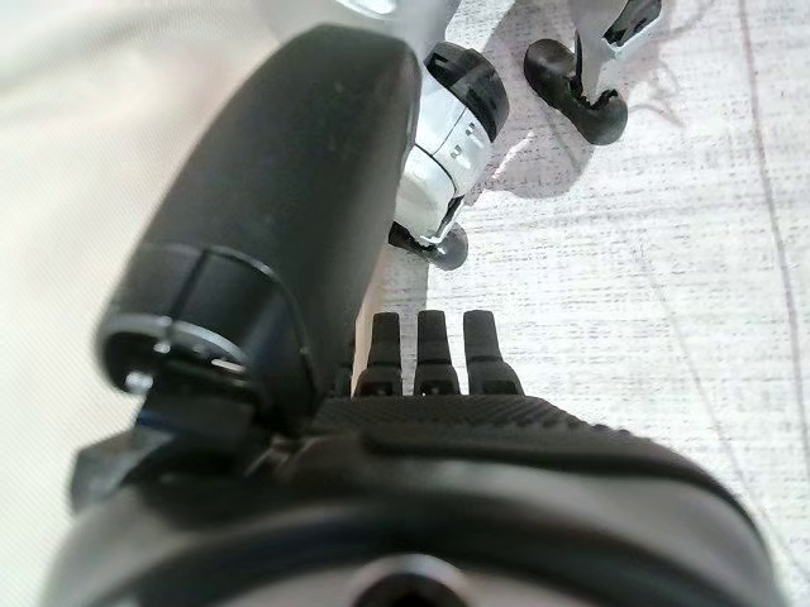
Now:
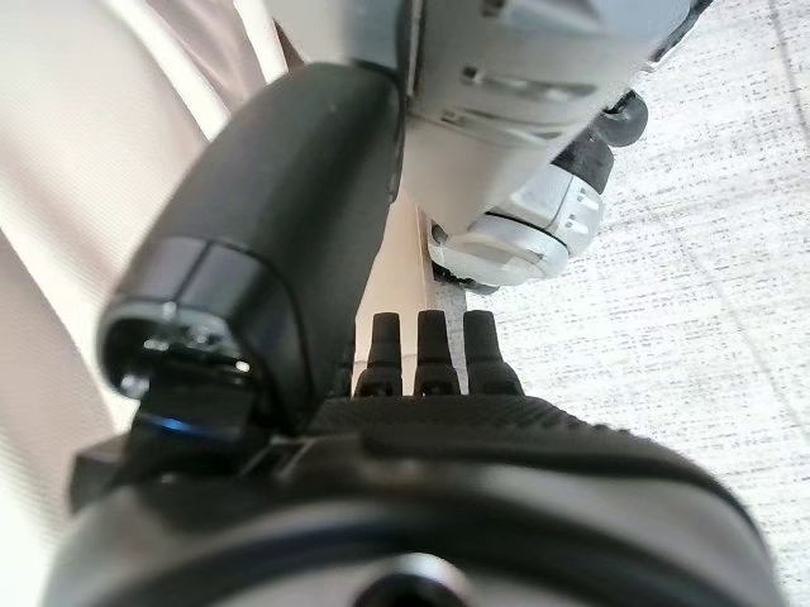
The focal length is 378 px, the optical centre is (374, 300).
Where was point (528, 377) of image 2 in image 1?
hidden
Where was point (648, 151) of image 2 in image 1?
[623, 152]
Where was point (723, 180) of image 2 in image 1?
[691, 189]
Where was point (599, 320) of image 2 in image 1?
[551, 307]
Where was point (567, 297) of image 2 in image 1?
[525, 281]
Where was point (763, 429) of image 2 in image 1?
[699, 437]
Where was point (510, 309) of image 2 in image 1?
[468, 285]
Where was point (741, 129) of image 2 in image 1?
[715, 144]
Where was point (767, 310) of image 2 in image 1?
[718, 319]
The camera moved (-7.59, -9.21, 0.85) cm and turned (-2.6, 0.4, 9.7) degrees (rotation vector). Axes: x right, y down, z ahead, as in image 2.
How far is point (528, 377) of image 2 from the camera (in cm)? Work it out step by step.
In image 1: hidden, so can't triangulate
Depth: about 59.9 cm
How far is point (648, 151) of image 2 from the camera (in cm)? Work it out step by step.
In image 1: (623, 152)
Lens distortion: small
Without the rotation = (623, 152) rotated by (2.6, -0.4, -9.7) degrees = (594, 92)
Shift in y = 92 - 151 = -59 px
Pixels from centre = 92 - 300 = -208 px
Depth = (focal length * move down - pixels from centre * move ahead) / shift = (378 * (-9.21) - (-208) * 0.85) / (-59) = (-3481.38 - (-176.8)) / (-59) = -3304.58 / (-59) = 56.0 cm
